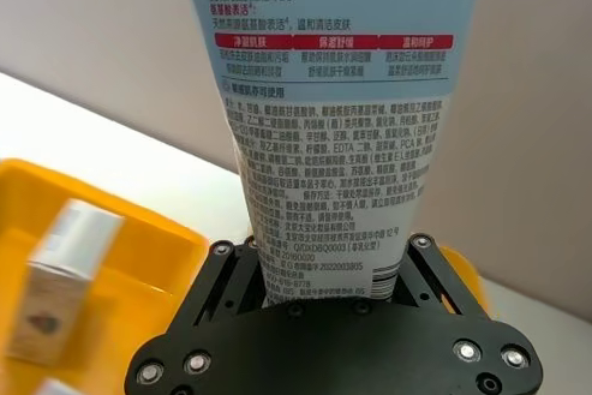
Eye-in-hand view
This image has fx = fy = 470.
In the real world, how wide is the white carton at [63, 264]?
33 millimetres
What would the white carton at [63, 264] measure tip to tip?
107 millimetres
